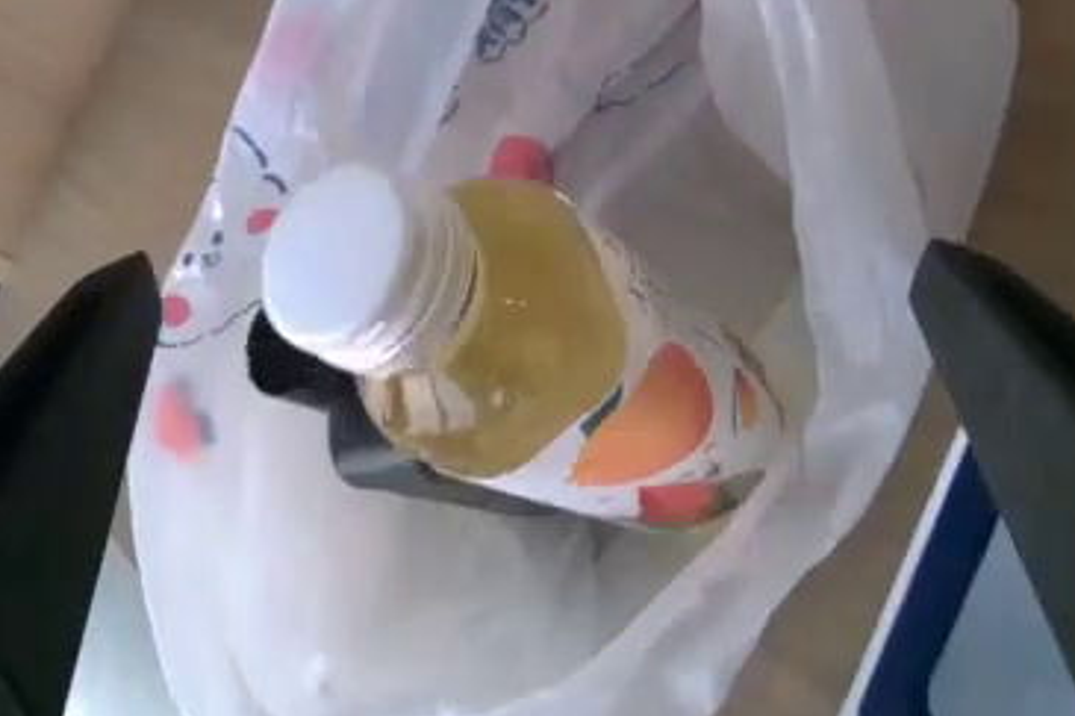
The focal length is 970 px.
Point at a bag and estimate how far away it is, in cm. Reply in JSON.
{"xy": [640, 4], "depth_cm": 34.7}
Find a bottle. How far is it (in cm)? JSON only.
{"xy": [566, 390], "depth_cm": 21.3}
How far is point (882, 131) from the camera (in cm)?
25.7
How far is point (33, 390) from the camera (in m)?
0.095
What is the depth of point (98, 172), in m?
0.611
